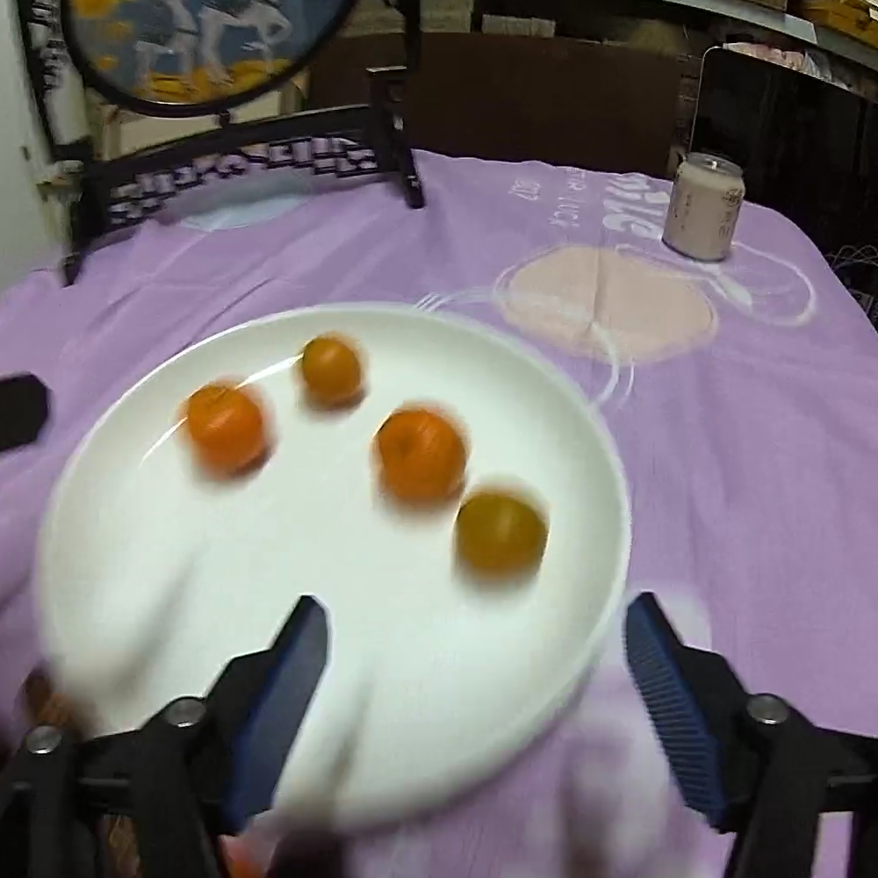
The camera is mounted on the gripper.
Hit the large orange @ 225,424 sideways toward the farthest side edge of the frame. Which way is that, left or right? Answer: right
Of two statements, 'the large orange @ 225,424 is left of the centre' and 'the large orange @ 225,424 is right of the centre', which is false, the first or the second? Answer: the second
